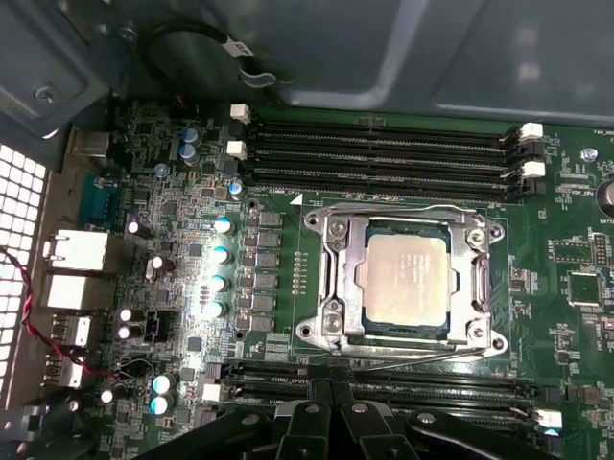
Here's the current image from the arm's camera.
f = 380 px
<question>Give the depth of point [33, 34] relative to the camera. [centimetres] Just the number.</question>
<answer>12.0</answer>
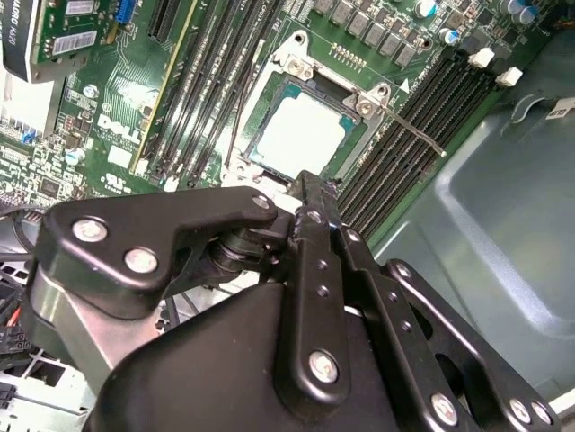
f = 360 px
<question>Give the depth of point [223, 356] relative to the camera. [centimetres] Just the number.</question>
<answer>6.2</answer>
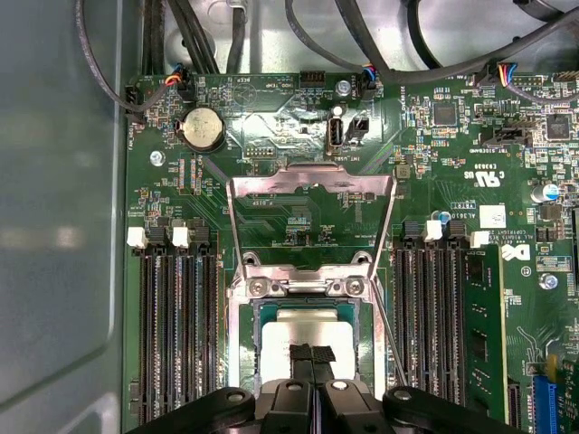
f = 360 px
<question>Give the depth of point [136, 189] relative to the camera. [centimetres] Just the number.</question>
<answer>18.0</answer>
